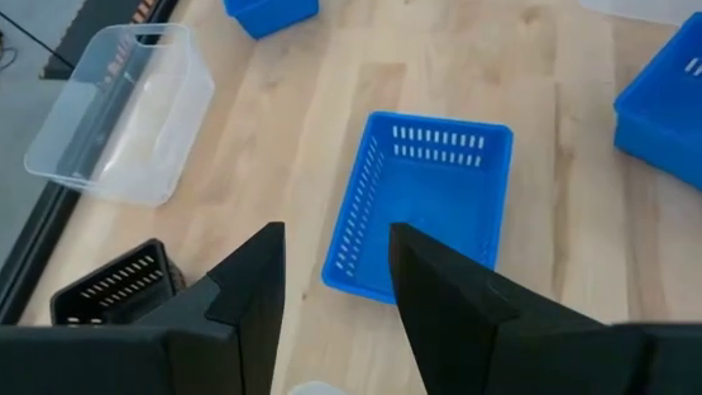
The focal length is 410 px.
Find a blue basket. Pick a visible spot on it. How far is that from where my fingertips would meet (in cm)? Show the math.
Where the fingertips would meet: at (338, 243), depth ≈ 11.0 cm
Blue basket: at (428, 181), depth ≈ 36.5 cm
Forward = object depth - fingertip depth = 36.5 - 11.0 = 25.5 cm
Right of the fingertips ≈ 10.3 cm
Down from the fingertips ≈ -1.0 cm
Distance = sqrt(forward^2 + right^2 + down^2) = sqrt(25.5^2 + 10.3^2 + (-1.0)^2) = 27.5 cm
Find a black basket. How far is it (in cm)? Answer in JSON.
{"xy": [124, 289], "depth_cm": 38.0}
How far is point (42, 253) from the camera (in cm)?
44.4
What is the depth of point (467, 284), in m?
0.069
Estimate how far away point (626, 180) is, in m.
0.322
